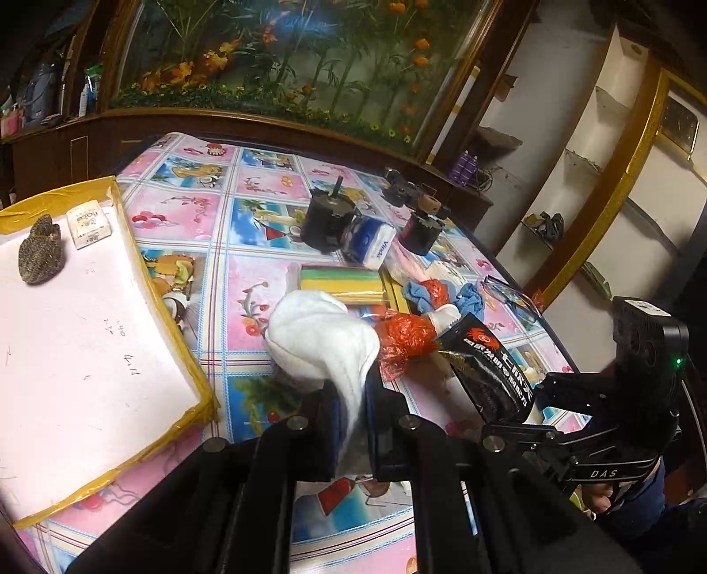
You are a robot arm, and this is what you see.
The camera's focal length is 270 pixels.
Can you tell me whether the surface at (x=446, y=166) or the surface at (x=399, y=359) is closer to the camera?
Of the surface at (x=446, y=166) and the surface at (x=399, y=359), the lower depth value goes to the surface at (x=399, y=359).
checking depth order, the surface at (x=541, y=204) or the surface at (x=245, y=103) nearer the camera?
Comparing the surface at (x=541, y=204) with the surface at (x=245, y=103), the nearer to the camera is the surface at (x=245, y=103).
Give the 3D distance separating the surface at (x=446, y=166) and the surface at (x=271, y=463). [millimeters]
The surface at (x=446, y=166) and the surface at (x=271, y=463) sit about 1870 millimeters from each other.
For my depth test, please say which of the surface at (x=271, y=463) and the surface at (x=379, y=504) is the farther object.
Between the surface at (x=379, y=504) and the surface at (x=271, y=463), the one that lies farther from the camera is the surface at (x=379, y=504).
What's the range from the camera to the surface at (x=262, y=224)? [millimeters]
The photo places the surface at (x=262, y=224) at a depth of 341 millimeters.
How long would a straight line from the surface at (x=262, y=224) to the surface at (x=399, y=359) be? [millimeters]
The distance of the surface at (x=262, y=224) from the surface at (x=399, y=359) is about 248 millimeters.
